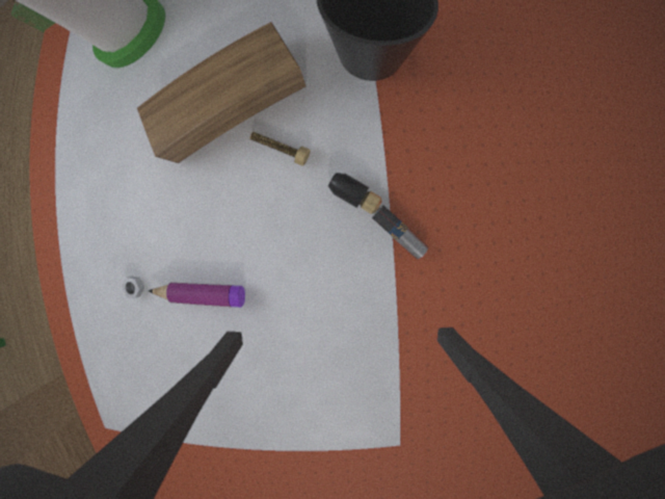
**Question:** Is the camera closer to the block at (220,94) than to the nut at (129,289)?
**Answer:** yes

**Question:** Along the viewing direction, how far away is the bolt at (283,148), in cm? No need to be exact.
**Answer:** Approximately 25 centimeters.

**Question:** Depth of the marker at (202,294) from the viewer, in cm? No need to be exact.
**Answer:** It's roughly 26 centimeters from the lens.

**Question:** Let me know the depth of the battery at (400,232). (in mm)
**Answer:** Approximately 252 millimeters.

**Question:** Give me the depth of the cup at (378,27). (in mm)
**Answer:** Maybe 242 millimeters.

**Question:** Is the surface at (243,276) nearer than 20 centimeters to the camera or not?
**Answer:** no

